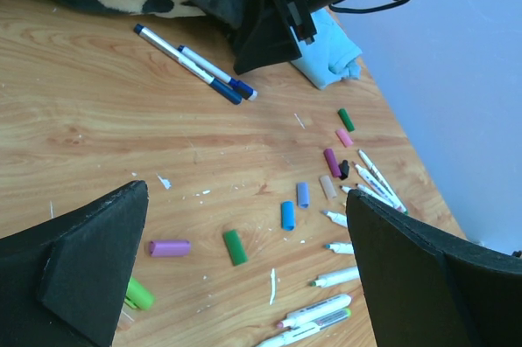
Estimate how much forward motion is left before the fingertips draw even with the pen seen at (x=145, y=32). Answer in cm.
24.8
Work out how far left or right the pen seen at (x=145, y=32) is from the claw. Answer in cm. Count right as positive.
-11.4
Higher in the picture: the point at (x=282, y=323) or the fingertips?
the fingertips
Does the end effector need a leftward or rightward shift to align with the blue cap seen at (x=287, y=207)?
right
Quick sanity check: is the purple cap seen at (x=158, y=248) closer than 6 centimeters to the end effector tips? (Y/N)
N
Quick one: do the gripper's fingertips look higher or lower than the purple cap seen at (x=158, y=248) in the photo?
higher
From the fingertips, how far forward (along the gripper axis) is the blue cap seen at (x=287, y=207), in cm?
11.1
